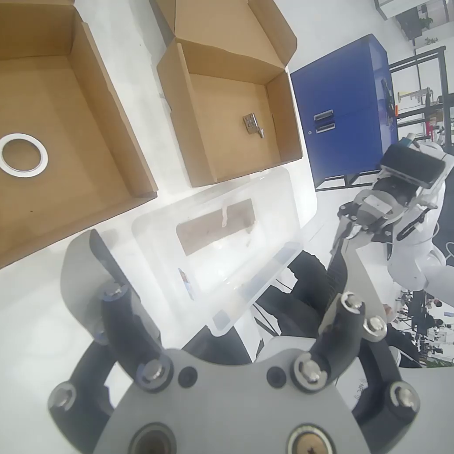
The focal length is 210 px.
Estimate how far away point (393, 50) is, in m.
4.550
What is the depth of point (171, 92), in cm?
33.6
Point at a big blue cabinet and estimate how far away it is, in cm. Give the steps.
Pixel: (340, 109)
Edges: (335, 50), (361, 174)
Size in the image = sqrt((361 - 335)**2 + (174 - 50)**2) = 127 px
Physical size ~ 64.7 cm
Distance from the camera = focal length * physical size / size in the image = 210 * 64.7 / 127 = 107.0 cm
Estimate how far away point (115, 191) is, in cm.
29.8
